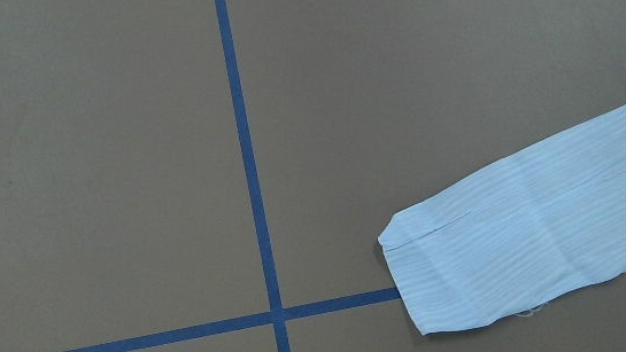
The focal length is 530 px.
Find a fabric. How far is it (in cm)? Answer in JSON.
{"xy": [564, 216], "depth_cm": 44.7}
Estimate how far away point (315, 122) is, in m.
0.471
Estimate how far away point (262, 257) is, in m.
0.450
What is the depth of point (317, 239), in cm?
45.1
